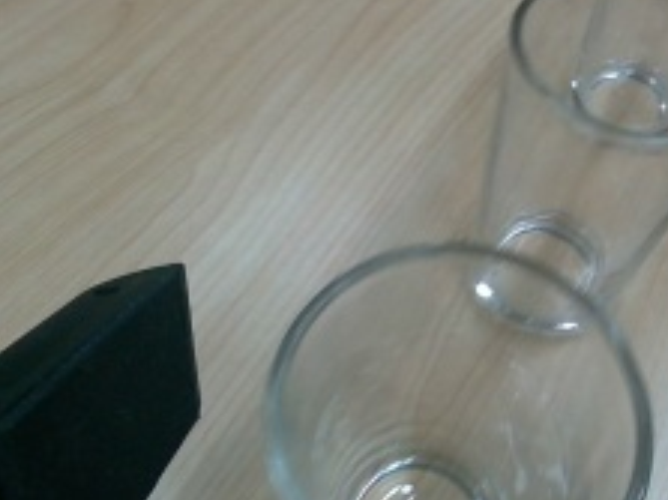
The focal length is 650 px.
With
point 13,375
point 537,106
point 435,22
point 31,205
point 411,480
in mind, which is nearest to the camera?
point 13,375

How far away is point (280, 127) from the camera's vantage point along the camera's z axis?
0.289 meters

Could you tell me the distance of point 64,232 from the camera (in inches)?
10.30

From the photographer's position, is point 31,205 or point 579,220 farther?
point 31,205

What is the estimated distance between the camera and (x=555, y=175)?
154 mm

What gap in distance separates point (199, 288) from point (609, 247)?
0.478ft

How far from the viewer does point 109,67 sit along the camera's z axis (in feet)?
1.020

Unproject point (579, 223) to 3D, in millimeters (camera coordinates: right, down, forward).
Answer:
(64, -7, 162)

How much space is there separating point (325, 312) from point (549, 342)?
0.151ft

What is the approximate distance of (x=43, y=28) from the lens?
32.7 cm

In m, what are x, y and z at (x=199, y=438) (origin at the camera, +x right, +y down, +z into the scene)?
(-0.042, 0.060, 0.214)

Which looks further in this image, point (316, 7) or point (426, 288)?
point (316, 7)

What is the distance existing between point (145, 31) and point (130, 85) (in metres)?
0.036

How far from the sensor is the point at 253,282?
0.805 feet

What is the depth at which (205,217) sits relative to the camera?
0.263 m

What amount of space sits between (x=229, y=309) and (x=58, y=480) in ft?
0.560

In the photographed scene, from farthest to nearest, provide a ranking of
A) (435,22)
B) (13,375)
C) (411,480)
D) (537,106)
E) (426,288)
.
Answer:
(435,22), (411,480), (537,106), (426,288), (13,375)

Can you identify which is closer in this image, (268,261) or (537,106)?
(537,106)

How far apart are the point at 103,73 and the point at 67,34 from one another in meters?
0.033

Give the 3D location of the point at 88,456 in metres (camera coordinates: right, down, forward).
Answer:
(-0.026, 0.022, 0.074)

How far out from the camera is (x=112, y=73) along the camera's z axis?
0.309m

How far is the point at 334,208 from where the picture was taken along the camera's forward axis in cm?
26.3

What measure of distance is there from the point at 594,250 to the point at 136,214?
17.5 centimetres
